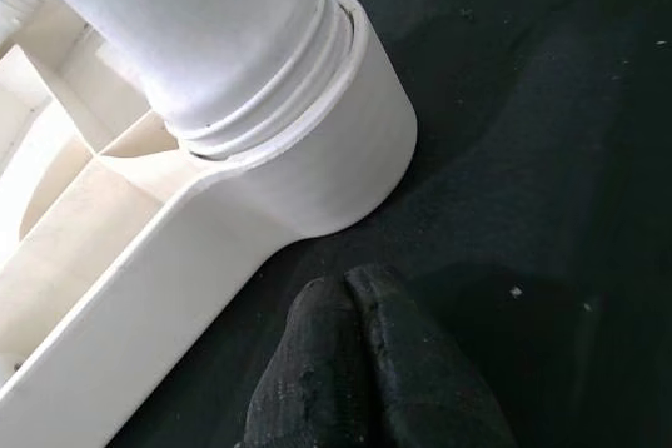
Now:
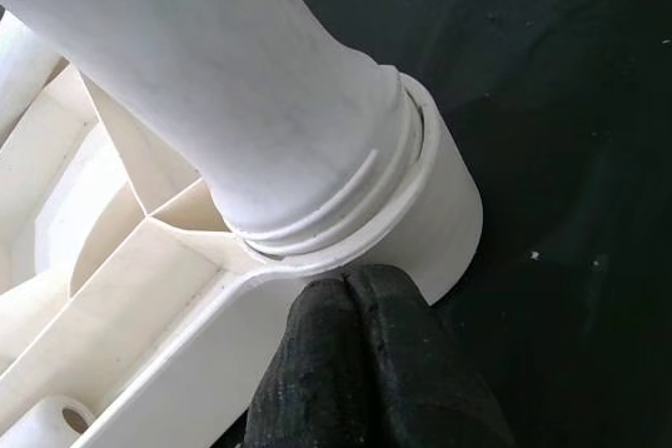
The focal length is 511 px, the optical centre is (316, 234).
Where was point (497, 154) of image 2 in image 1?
[430, 94]
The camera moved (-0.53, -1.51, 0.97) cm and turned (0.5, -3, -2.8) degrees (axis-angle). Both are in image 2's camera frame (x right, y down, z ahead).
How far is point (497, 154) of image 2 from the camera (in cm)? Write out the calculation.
Match in image 1: (430, 94)
Lens distortion: small
With the camera's turn undone = (430, 94) rotated by (-0.5, 3, 2.8) degrees = (465, 103)
Shift in y = 103 - 154 = -51 px
Pixels from centre = 103 - 234 = -131 px
Depth = (focal length * move down - pixels from centre * move ahead) / shift = (511 * (-1.51) - (-131) * 0.97) / (-51) = (-771.61 - (-127.07)) / (-51) = -644.54 / (-51) = 12.6 cm
